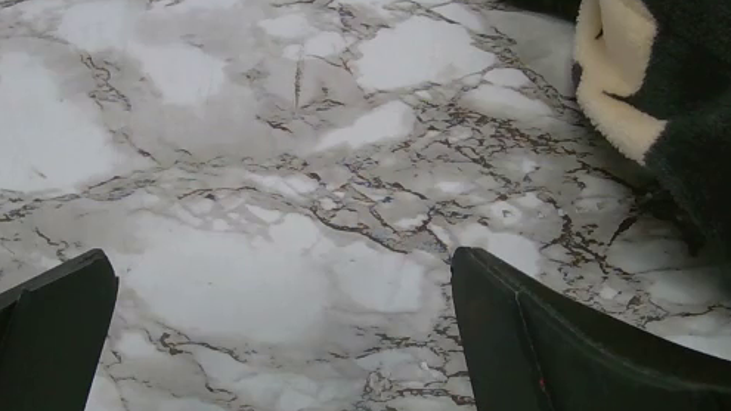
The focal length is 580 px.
What advance is still needed to bring the fingertips level with the pillowcase at pixel (703, 49) (millimetres)? Just the number.
58

How big is the sideways gap from the hand to the pillowcase at pixel (703, 49), and which way (millimetres)? Just the number. Positive means right.
124

